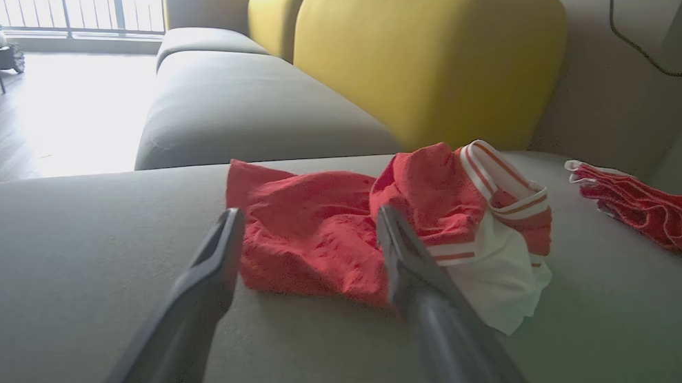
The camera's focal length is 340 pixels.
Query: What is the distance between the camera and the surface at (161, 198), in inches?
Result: 14.7
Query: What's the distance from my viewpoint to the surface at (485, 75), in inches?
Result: 29.3
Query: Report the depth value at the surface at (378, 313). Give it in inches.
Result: 10.8
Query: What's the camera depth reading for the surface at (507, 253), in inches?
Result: 11.4
